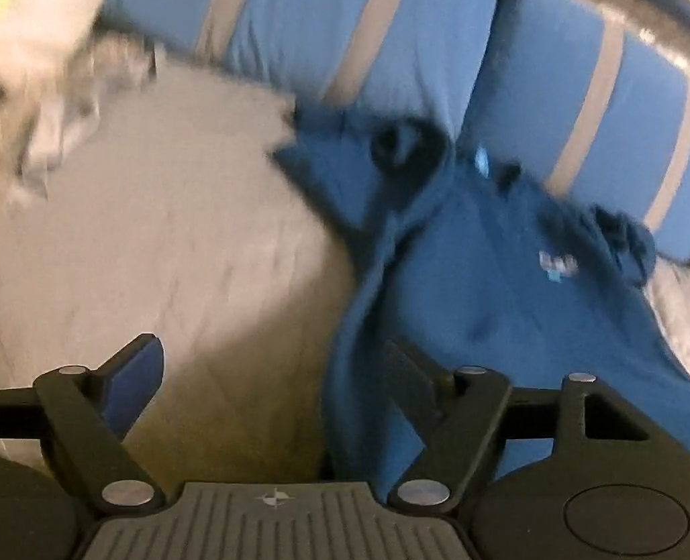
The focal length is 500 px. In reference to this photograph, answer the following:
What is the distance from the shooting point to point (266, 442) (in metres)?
0.310

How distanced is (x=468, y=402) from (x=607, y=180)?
779mm

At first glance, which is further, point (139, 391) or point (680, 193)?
point (680, 193)

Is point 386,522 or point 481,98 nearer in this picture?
point 386,522

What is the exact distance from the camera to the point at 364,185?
53.4cm

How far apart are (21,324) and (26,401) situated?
26.3 cm

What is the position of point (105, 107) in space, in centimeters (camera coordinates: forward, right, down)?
(49.5, -27.2, -19.6)

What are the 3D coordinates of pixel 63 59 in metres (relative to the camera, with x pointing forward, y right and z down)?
(0.469, -0.325, -0.256)

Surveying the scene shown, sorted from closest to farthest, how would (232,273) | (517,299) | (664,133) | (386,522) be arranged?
(386,522)
(232,273)
(517,299)
(664,133)

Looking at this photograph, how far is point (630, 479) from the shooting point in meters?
0.064

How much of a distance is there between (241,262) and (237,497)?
36.4cm

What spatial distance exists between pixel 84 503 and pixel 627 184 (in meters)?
0.867

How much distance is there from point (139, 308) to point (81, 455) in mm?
294

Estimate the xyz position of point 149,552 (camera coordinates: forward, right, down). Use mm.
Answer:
(50, -22, 34)

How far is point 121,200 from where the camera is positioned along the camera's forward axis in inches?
15.97

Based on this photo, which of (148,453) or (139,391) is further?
(148,453)

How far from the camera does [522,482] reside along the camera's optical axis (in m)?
0.067

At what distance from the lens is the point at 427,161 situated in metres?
0.572

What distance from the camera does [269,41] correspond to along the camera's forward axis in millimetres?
609

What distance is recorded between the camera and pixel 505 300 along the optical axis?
0.516 meters

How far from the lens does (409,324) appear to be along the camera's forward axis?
1.372 ft

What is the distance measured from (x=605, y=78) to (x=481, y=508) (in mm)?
797

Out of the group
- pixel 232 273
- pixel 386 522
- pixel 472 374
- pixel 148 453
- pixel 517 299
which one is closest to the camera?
pixel 386 522
